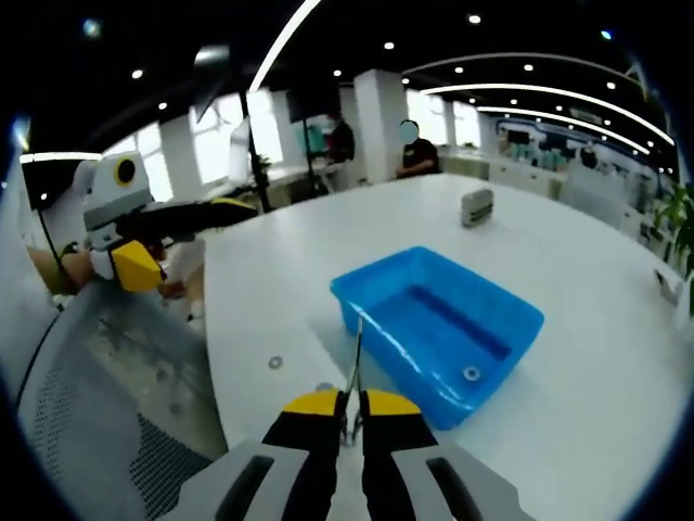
Input: From where this photo was taken, how far away is point (211, 135)?
Output: Roughly 288.0 centimeters.
Input: If I drew a straight line from point (493, 280) to point (211, 135), how long would it be?
Output: It's about 442.3 centimeters.
Input: I'd like to know the distance between point (476, 139) and point (477, 433).
Output: Estimated: 711.7 centimeters.
Input: Compared with point (477, 433), is point (493, 280) closer to the camera? Return a boolean.
Output: False
Input: Estimate the distance that separates point (304, 189) and point (367, 371).
Output: Roughly 280.1 centimeters in a straight line.
Input: point (304, 189) vs point (367, 371), which is further away
Output: The more distant is point (304, 189).
Input: Point (213, 330) — depth?
Output: About 25.6 centimeters.
